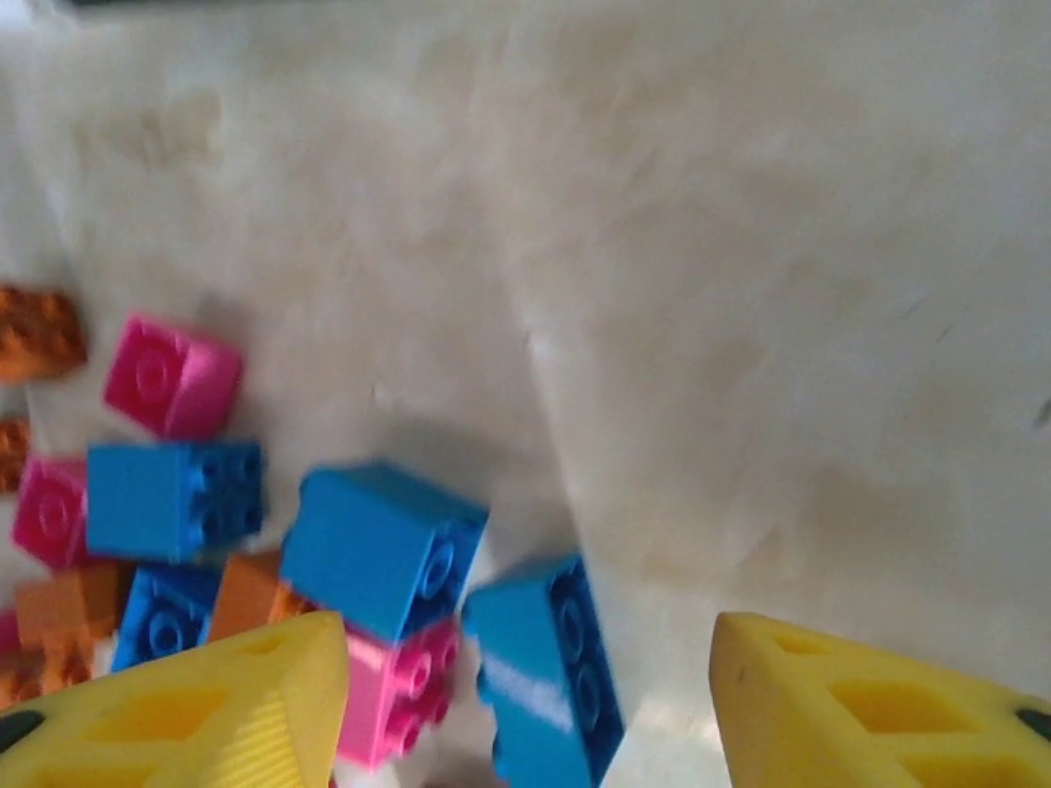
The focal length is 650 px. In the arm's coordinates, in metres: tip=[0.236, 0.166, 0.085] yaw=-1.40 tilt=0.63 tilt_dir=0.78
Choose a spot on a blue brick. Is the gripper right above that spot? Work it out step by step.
Blue brick: pixel (544, 677)
Going straight down, the gripper lands at: (643, 556)
Error right in the image ≈ -0.015 m
Error up in the image ≈ -0.023 m
Image right, in the arm's axes = (cos(yaw), sin(yaw)) = (cos(-1.40), sin(-1.40)) = (0.170, -0.985)
Image up, in the arm's axes = (-sin(yaw), cos(yaw)) = (0.985, 0.170)
Move = error right × image right + error up × image up = -0.015 × (0.170, -0.985) + (-0.023) × (0.985, 0.170) = (-0.025, 0.011) m
Goal = tip + move = (0.236, 0.166) + (-0.025, 0.011) = (0.211, 0.177) m
Length of the move = √((-0.025)² + 0.011²) = 0.027 m
Lined up (within 0.02 m)? 0.027 ≥ 0.02, so no
